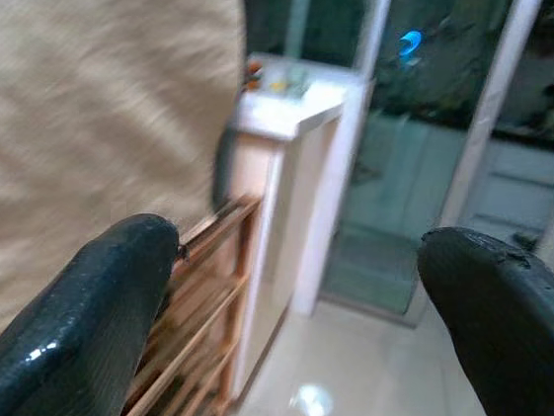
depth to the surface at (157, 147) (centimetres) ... 40
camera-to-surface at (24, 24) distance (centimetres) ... 24
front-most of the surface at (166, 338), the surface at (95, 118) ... surface at (95, 118)
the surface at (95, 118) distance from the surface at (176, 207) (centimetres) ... 18
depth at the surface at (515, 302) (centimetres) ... 7
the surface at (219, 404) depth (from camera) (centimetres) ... 93
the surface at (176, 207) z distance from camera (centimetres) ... 48
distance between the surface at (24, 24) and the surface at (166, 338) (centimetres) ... 52
